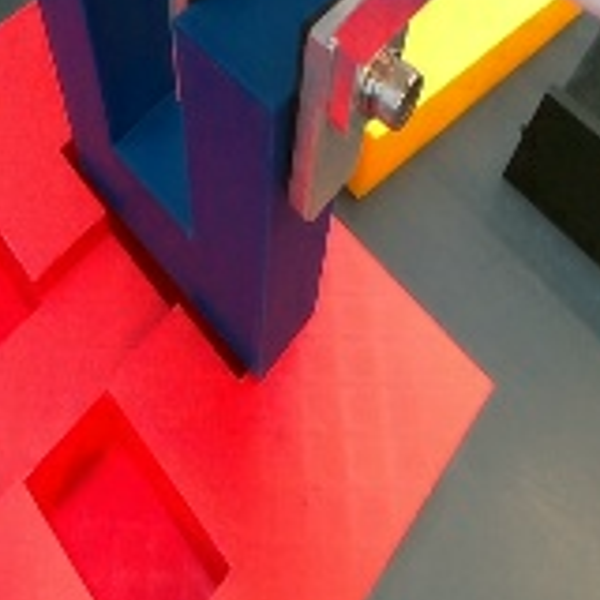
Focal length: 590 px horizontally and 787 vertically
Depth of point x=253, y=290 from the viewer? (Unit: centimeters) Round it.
17cm
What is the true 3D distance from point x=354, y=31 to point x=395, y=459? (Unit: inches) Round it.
5in
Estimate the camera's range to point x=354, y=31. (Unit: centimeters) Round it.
11cm
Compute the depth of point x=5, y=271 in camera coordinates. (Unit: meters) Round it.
0.25m
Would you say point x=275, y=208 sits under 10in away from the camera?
Yep
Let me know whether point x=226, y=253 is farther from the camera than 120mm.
Yep
